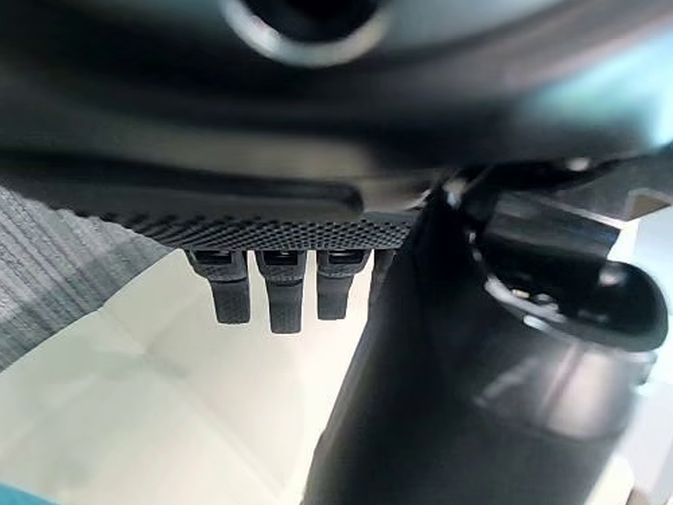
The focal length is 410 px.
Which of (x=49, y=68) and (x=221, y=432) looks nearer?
(x=49, y=68)

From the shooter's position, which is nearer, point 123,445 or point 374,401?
point 374,401

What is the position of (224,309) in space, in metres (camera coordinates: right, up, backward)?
(-0.046, -0.023, -0.163)

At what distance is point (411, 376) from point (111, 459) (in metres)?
0.385

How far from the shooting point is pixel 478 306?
56 millimetres

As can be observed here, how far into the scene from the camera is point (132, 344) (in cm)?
39.6

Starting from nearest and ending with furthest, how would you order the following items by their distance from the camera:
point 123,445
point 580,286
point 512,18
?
point 512,18 → point 580,286 → point 123,445

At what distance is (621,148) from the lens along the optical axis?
0.181 ft

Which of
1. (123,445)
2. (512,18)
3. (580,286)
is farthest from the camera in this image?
(123,445)

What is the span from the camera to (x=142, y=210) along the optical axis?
0.067m

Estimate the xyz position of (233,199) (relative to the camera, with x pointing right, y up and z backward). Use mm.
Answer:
(-16, 8, -65)

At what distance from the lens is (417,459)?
6.2 cm

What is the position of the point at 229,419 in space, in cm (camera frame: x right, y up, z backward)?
(-10.6, -16.6, -38.9)

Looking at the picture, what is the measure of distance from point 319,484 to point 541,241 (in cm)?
6.1

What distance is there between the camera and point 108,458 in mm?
338

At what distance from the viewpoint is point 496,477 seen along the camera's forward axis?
0.191 feet

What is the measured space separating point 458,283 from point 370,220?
3.0 cm

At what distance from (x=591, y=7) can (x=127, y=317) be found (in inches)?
18.59

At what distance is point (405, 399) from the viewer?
0.062 m

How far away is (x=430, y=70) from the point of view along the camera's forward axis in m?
0.047

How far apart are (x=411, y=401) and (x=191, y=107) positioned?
0.050 meters

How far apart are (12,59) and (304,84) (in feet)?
0.106
